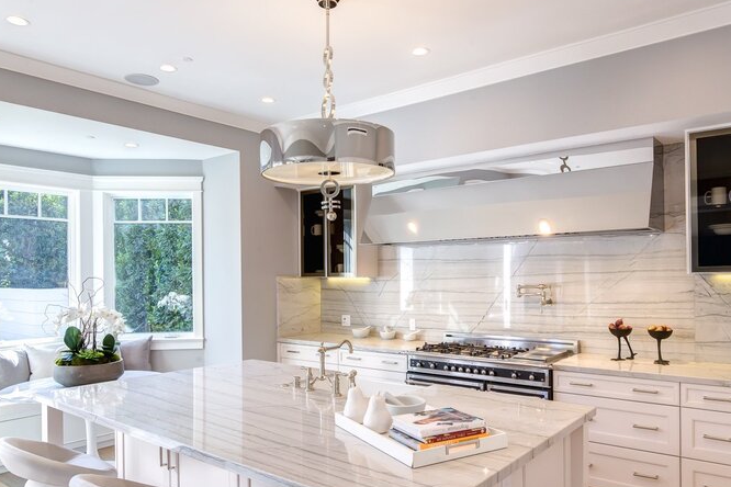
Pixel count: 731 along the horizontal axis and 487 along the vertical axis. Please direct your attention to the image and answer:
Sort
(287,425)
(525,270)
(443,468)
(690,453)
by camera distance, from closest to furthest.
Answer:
1. (443,468)
2. (287,425)
3. (690,453)
4. (525,270)

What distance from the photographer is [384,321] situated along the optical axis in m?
5.16

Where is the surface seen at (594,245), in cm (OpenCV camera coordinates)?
(166, 2, 385)

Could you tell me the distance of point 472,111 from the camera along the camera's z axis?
3964 millimetres

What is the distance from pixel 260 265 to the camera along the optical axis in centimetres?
511

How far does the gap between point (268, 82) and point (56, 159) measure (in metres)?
2.48

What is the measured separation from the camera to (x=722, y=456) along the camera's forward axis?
2816mm

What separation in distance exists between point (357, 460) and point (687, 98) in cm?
278

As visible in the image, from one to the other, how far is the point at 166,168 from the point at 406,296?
2.70 meters

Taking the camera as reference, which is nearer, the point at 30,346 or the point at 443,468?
the point at 443,468

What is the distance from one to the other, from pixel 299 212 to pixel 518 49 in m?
2.78

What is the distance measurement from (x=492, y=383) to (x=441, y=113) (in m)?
2.04

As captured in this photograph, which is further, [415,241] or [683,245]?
[415,241]

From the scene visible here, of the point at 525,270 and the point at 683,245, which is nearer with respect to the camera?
the point at 683,245

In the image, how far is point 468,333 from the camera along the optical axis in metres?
4.47

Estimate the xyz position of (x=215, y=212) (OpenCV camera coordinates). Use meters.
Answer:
(-1.42, -0.28, 5.24)

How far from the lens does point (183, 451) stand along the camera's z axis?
183cm

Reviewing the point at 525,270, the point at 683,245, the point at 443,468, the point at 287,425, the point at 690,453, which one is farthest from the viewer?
the point at 525,270

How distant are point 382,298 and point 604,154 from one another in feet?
8.05

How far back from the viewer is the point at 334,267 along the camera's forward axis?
17.0ft

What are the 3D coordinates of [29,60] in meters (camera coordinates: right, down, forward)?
(-2.18, -1.17, 3.69)

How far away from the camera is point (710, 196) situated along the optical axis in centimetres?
314

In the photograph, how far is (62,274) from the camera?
5275 millimetres
